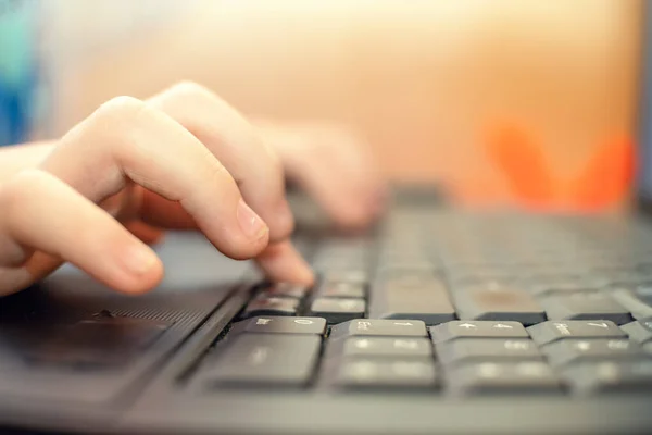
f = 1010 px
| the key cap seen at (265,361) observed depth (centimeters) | 15.2 |
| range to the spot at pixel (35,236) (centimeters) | 16.6 |
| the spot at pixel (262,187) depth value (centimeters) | 20.6 |
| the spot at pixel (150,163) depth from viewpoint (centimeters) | 17.7 |
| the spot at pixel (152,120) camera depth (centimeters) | 17.8 |
